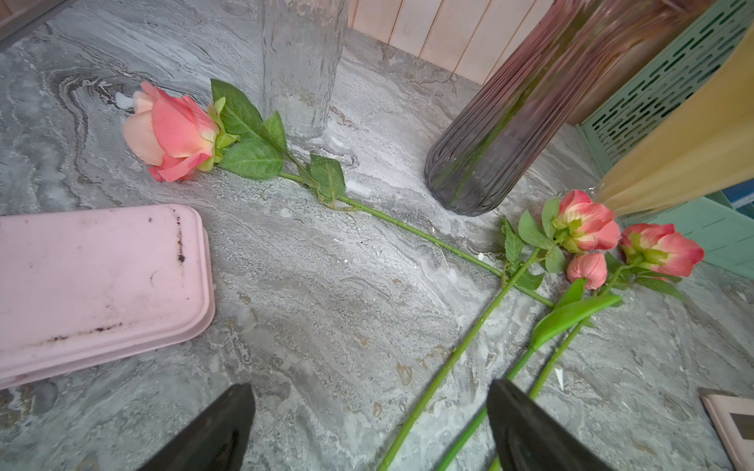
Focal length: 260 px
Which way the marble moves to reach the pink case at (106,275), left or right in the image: left.
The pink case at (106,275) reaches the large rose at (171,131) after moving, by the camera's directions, 0.01 meters to the right, 0.10 meters up and 0.04 meters forward.
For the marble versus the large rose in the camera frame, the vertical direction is down.
